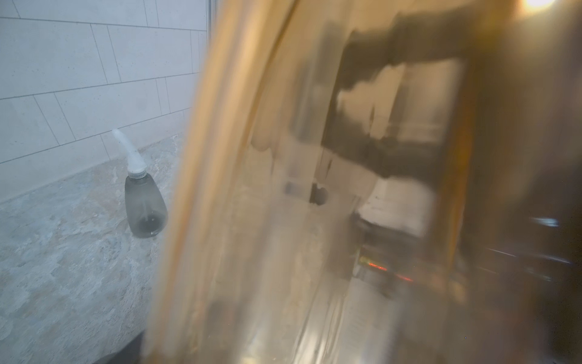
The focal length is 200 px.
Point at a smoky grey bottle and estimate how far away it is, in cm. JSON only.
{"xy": [145, 205], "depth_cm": 45.1}
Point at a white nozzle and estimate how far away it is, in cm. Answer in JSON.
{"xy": [128, 151], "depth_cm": 39.7}
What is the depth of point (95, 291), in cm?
37.4
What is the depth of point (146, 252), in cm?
44.5
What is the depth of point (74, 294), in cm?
36.4
